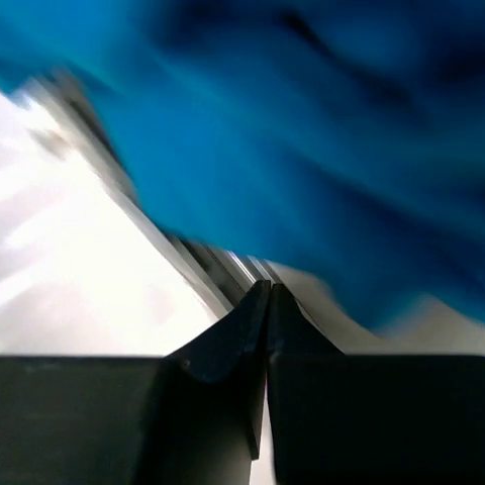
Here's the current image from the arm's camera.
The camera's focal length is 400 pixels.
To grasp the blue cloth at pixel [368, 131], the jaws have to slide right.
